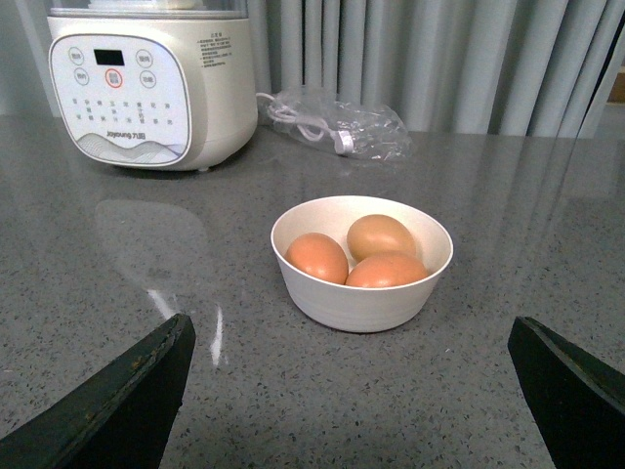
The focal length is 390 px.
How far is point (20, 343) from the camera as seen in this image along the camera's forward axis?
0.775 ft

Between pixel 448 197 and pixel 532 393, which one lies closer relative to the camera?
pixel 532 393

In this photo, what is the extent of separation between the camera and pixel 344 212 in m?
0.310

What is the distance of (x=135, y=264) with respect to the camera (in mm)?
311

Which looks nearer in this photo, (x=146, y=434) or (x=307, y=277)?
(x=146, y=434)

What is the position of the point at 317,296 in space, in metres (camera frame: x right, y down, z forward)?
(0.003, 0.033, 0.228)

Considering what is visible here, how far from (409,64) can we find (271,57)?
8.93 inches

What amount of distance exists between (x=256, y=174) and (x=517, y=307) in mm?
326

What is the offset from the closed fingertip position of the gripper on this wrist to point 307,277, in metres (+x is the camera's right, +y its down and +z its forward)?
(-0.011, -0.001, 0.120)

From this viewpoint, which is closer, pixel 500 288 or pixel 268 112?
pixel 500 288

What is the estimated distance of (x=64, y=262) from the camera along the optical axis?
31.2 cm

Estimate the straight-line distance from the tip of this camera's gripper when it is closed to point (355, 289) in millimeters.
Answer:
113

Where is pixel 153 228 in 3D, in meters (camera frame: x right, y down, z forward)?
(-0.149, -0.010, 0.361)

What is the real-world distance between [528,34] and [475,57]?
0.263ft

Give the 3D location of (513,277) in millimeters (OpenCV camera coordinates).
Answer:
(156, 30, 302)

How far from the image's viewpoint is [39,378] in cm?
21.4

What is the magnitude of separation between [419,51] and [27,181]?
579mm

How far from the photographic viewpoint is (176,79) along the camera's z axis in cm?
38.6

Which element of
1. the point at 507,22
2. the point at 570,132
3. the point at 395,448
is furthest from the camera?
the point at 570,132

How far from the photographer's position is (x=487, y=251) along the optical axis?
1.101ft

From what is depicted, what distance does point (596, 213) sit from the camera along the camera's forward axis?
403mm

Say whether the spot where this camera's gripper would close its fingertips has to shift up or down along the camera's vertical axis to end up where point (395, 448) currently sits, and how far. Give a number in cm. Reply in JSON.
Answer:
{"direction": "down", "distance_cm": 7.7}

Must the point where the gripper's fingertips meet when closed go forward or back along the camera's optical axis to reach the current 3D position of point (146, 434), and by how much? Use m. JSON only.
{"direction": "back", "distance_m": 0.022}

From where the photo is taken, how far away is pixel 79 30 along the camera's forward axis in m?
0.376

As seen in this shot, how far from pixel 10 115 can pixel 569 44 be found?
97.6 centimetres

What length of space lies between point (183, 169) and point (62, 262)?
0.183 meters

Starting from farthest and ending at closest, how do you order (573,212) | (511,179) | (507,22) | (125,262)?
(507,22), (511,179), (573,212), (125,262)
